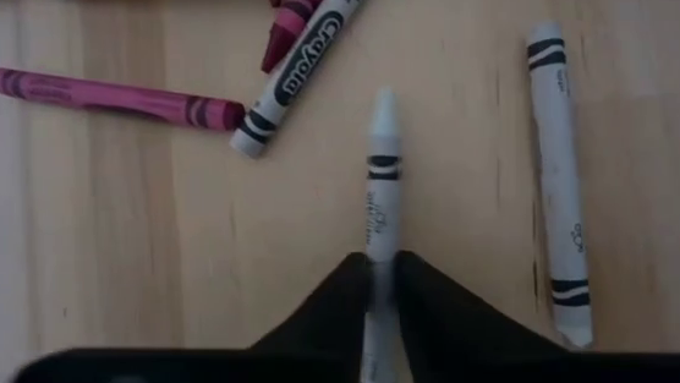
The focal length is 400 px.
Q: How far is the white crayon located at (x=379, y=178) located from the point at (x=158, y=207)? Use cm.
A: 6.5 cm
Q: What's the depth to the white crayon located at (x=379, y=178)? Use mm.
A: 103 mm
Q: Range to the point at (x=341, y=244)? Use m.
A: 0.107 m
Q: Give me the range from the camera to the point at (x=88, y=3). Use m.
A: 0.121 m
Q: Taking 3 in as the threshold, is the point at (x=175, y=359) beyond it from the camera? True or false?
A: false
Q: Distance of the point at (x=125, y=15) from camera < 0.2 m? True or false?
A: true
